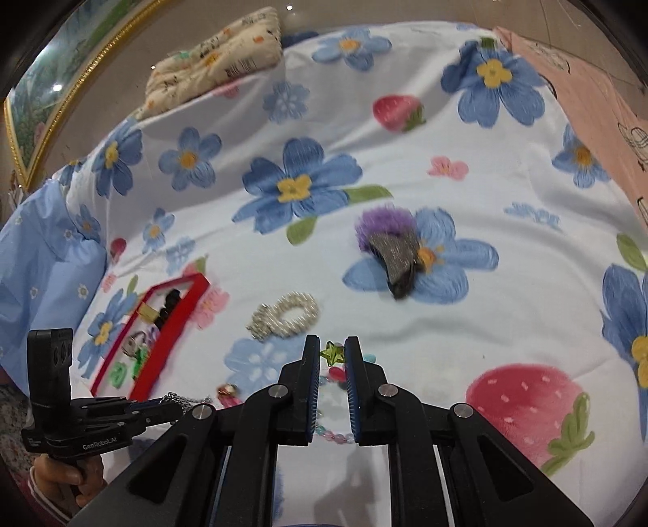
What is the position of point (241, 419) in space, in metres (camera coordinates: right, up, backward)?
(-0.026, -0.043, -0.064)

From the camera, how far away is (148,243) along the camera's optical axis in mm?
572

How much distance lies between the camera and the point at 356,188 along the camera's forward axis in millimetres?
438

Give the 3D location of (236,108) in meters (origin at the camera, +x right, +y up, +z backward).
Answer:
(-0.216, 0.394, -0.451)

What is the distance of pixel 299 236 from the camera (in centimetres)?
38.1

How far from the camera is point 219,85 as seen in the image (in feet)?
1.404

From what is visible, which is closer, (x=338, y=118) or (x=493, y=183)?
(x=493, y=183)

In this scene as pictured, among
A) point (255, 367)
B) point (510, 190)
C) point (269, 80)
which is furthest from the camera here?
point (269, 80)

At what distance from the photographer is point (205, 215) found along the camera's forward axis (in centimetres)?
54.7

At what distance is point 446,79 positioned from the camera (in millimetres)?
366

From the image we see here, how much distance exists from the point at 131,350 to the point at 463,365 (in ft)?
1.699

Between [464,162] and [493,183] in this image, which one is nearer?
[493,183]

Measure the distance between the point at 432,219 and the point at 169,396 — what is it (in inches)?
15.02

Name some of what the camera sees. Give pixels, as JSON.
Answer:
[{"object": "folded patterned cloth", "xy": [215, 61]}, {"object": "blue pillow", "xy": [37, 260]}, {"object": "colourful bead bracelet", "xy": [333, 354]}]

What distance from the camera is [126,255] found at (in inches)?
23.55

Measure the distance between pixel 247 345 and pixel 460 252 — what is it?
269mm

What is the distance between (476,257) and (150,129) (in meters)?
0.750

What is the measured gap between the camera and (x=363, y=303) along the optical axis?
0.254 meters
